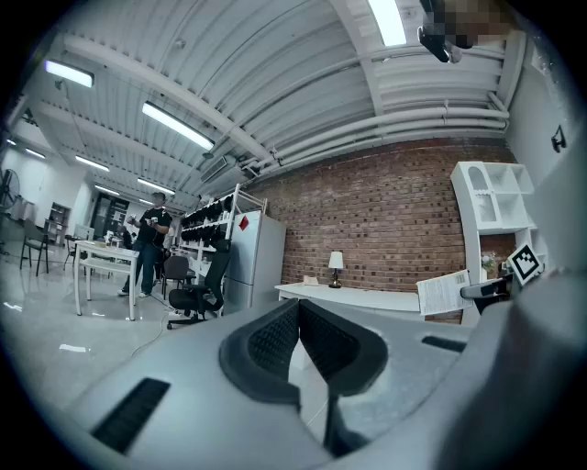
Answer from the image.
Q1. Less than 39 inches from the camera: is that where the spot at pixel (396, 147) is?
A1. No.

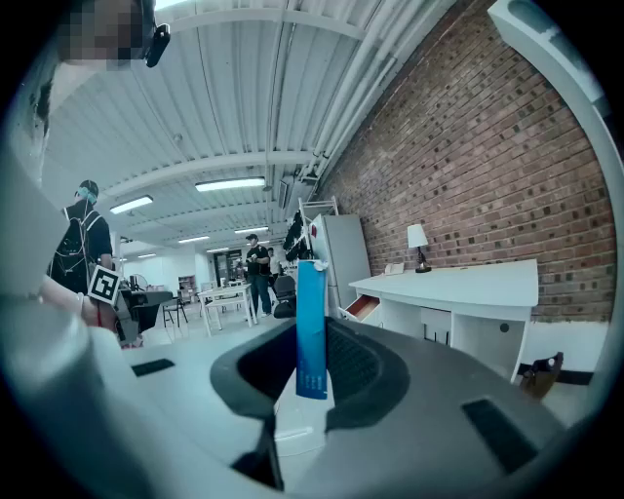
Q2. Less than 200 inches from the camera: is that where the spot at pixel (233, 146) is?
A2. Yes.

